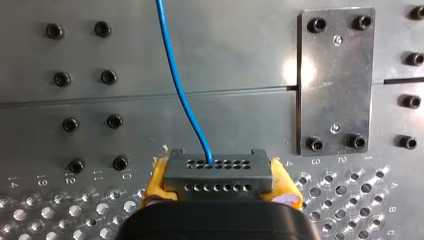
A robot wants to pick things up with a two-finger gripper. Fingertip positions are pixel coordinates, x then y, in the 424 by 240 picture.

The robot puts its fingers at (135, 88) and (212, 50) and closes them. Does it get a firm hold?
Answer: Yes

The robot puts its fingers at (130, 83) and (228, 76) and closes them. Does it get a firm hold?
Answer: Yes

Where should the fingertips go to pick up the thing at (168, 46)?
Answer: [[134, 82], [216, 55]]

